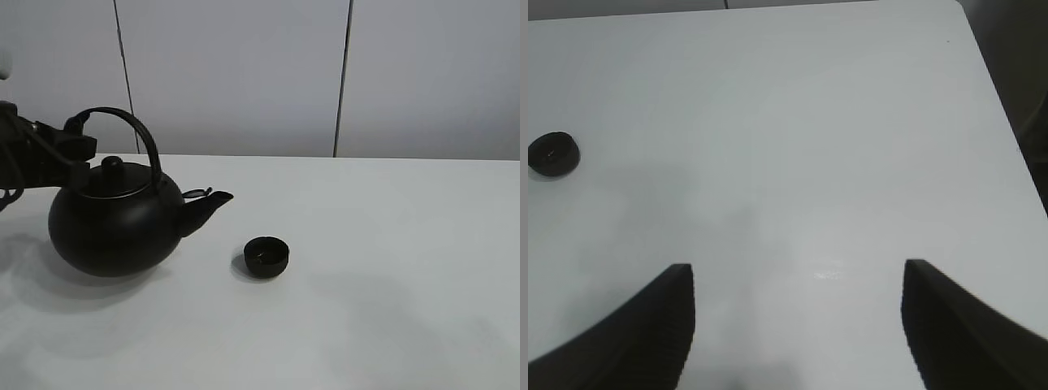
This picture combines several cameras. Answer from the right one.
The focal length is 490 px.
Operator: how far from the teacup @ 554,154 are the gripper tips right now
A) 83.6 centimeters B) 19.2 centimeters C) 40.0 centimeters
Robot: C
